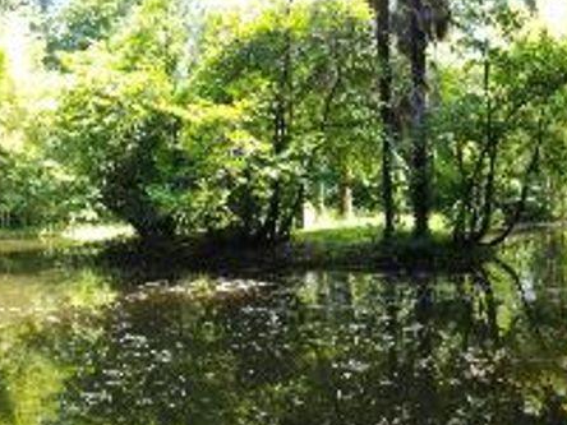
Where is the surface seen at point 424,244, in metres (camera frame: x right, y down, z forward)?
(1.96, 0.44, 14.79)

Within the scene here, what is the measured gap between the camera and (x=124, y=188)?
680 inches

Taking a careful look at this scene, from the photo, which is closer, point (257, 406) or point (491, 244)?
point (257, 406)

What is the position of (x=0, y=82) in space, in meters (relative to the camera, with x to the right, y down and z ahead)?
(-6.52, -3.00, 25.20)

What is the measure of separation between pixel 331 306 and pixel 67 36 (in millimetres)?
25621

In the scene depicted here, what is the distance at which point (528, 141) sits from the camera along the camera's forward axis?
611 inches

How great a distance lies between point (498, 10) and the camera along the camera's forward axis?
14523 mm

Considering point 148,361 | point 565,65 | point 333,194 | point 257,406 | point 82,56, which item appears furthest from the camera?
point 333,194

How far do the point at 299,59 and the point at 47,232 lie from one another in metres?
10.6

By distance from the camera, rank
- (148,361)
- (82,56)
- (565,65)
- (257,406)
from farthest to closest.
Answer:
(82,56) → (565,65) → (148,361) → (257,406)

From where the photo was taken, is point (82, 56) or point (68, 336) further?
point (82, 56)

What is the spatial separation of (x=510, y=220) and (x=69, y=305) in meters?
7.06

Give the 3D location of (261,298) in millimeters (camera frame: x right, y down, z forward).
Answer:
(-241, 942, 11782)

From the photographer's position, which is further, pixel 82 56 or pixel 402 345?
pixel 82 56

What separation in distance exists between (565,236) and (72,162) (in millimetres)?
9741

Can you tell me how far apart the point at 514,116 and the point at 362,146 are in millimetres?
2401

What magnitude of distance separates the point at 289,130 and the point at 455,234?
3.02 m

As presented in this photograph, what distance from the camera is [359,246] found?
15.2 meters

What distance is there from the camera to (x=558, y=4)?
2704 cm

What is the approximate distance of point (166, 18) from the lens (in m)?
18.5

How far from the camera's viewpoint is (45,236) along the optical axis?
24197mm

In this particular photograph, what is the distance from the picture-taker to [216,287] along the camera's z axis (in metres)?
12.9

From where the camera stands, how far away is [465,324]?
9.26m
